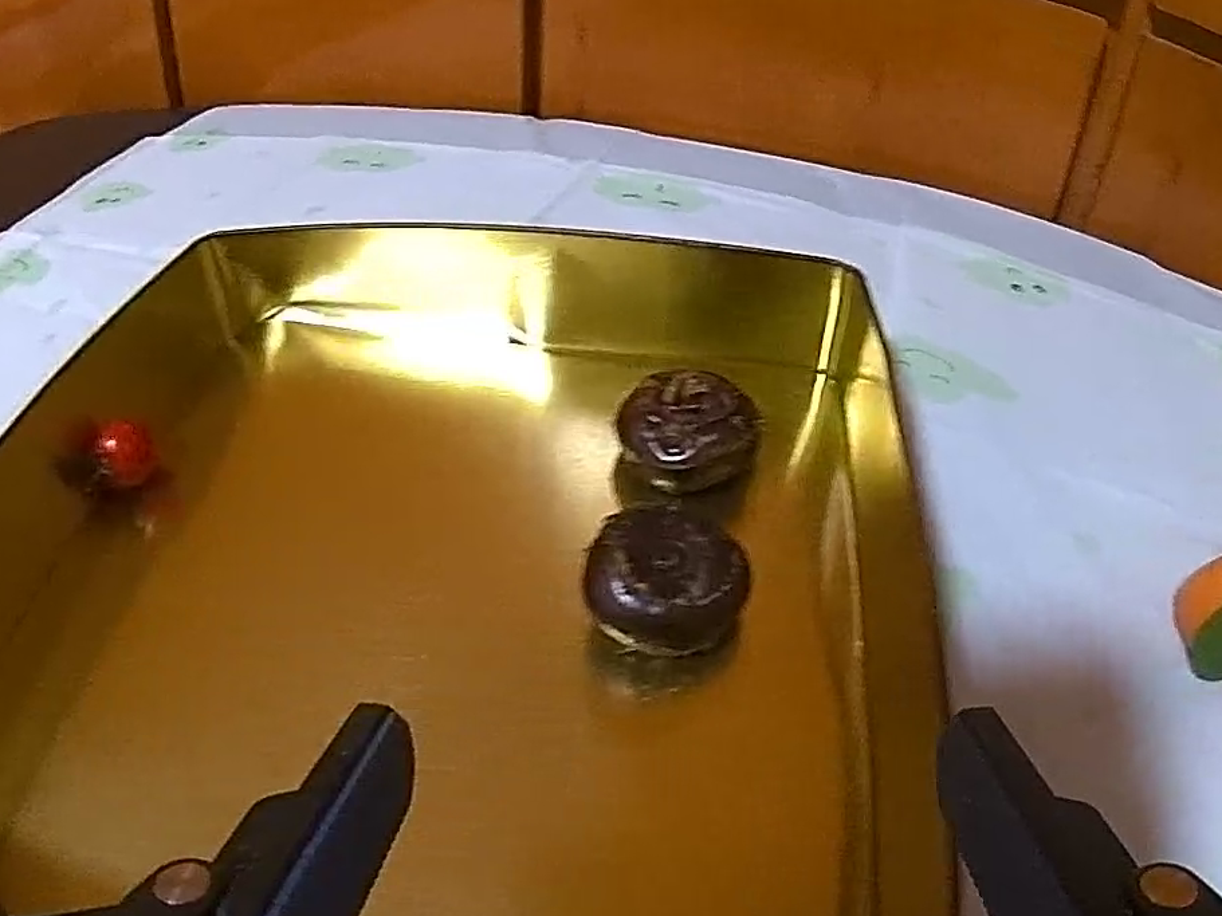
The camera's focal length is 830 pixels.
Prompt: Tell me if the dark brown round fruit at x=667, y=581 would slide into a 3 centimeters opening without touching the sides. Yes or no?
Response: no

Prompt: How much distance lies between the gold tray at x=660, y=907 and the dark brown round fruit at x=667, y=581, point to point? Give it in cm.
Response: 8.3

